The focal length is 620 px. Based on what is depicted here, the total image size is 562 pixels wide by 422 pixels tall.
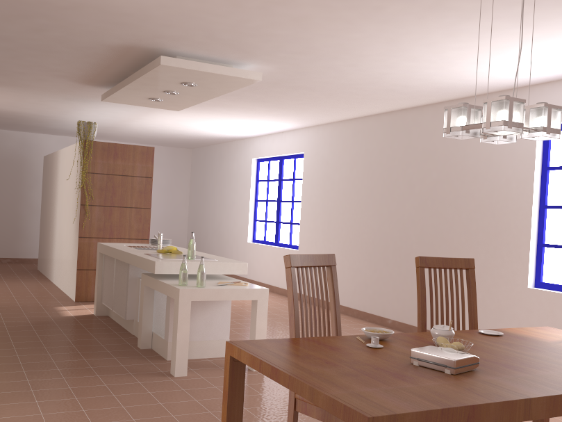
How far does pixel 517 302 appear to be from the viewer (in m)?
5.59

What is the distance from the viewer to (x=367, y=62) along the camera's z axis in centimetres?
503

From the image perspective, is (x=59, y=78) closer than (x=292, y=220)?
Yes

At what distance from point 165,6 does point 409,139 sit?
383 centimetres

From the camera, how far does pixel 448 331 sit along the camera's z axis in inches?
99.2

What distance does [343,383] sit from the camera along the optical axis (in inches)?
73.3

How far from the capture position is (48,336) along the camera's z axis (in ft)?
18.0

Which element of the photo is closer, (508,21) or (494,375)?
(494,375)

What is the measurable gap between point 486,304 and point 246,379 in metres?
2.62

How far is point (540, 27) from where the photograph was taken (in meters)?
3.96

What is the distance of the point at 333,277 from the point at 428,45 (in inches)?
90.9

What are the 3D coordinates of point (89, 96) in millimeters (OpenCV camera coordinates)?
(-2299, -1366, 7303)

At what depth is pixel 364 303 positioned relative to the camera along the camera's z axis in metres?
7.56

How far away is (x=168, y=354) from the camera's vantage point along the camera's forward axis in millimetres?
4929

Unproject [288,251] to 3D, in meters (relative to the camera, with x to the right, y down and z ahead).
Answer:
(0.11, 0.61, 9.25)

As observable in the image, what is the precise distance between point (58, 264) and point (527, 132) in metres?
7.65

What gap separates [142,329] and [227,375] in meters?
3.12

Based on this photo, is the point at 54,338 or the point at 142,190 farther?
the point at 142,190

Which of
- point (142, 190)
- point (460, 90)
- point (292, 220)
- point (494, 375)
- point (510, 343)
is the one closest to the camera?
point (494, 375)

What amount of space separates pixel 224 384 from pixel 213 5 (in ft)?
7.99

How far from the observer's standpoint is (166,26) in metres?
4.30

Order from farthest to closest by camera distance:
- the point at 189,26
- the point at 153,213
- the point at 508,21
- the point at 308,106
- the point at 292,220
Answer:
the point at 153,213 → the point at 292,220 → the point at 308,106 → the point at 189,26 → the point at 508,21

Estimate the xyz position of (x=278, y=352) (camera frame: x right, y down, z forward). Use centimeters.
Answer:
(-1, 51, 222)
